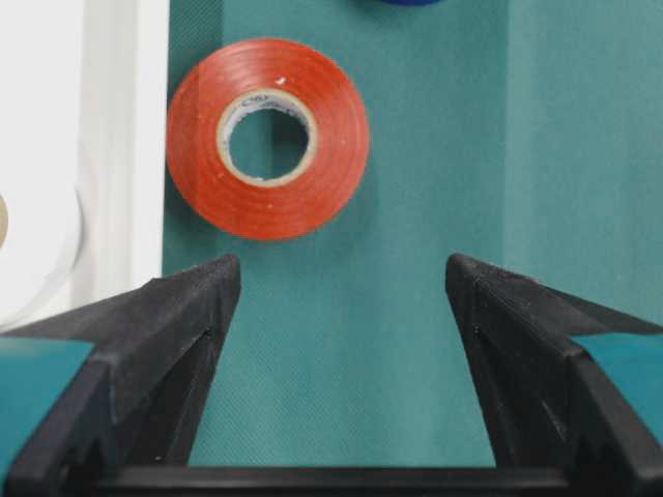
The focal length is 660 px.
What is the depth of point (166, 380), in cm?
13.7
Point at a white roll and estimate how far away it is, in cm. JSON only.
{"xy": [42, 211], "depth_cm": 23.2}
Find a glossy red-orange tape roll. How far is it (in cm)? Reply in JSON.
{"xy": [250, 77], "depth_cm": 24.1}
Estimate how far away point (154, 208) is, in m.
0.213
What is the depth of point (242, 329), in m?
0.252
